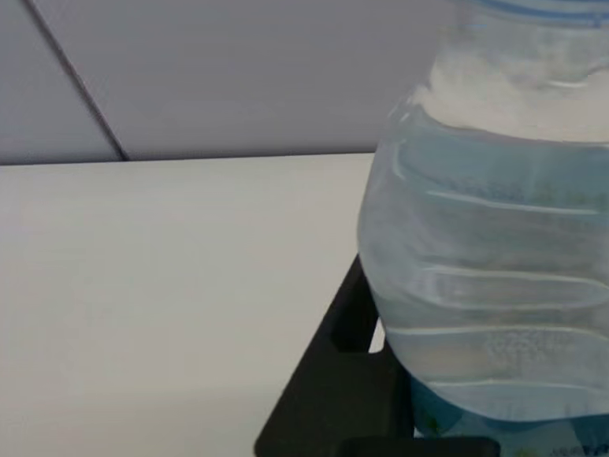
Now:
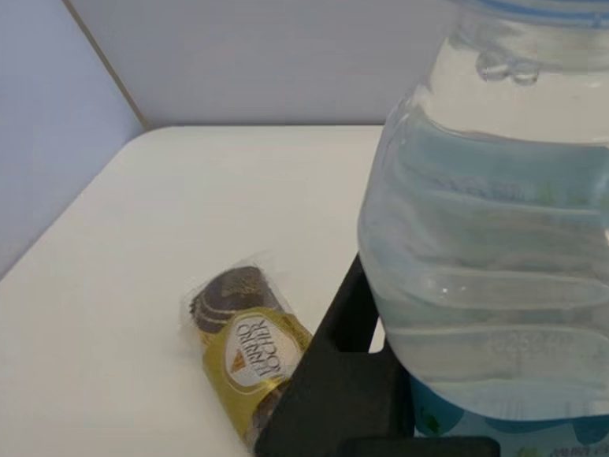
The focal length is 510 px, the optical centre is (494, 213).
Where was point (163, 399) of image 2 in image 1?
out of view
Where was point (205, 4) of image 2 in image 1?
out of view
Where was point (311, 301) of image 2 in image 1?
out of view
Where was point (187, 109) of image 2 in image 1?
out of view
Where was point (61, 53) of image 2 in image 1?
out of view
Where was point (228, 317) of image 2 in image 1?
out of view
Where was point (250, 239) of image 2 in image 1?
out of view
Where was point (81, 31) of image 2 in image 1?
out of view
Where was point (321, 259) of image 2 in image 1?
out of view
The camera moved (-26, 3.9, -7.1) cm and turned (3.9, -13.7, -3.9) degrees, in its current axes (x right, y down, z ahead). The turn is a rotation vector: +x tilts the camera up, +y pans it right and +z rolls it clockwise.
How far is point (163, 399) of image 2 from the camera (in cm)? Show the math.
Same point in image 1: out of view, so can't triangulate
Estimated depth ≈ 22.9 cm
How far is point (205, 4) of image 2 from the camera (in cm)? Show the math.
Same point in image 1: out of view, so can't triangulate
Estimated depth ≈ 31.3 cm
